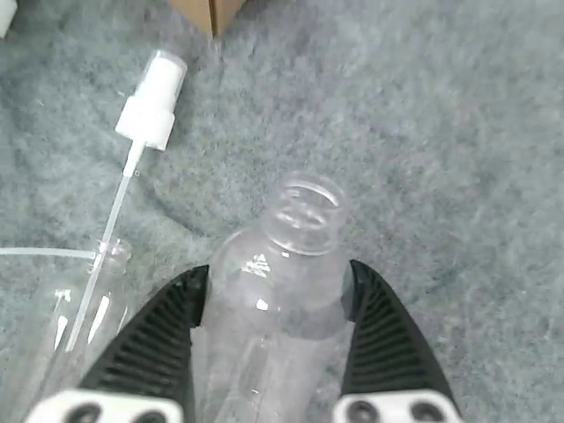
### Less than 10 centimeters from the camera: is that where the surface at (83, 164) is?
no

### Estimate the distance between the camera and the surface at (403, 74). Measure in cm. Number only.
22.9

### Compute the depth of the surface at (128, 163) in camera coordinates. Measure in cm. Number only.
19.9

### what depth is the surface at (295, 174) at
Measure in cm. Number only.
21.6

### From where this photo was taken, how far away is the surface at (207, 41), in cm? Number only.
20.8

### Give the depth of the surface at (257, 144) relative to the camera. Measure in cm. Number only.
21.3

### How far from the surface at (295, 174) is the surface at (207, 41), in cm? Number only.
8.3

